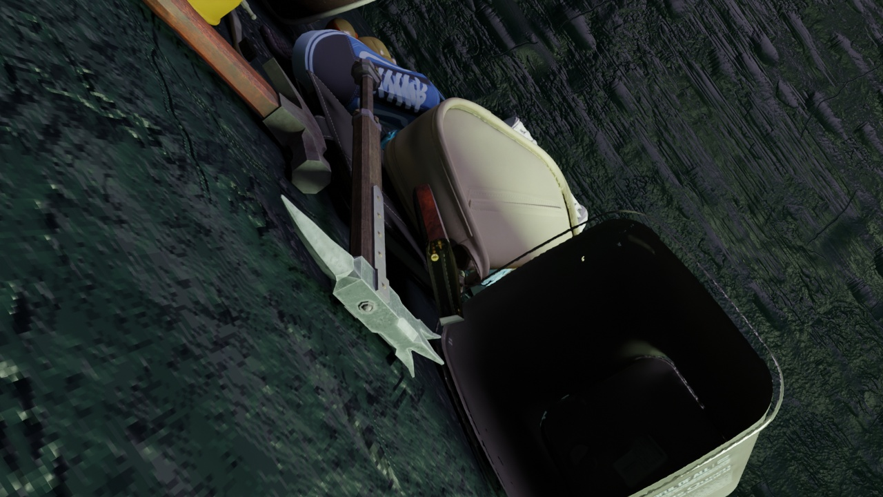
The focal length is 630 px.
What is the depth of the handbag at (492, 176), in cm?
67.0
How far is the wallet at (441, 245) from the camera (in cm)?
49.5
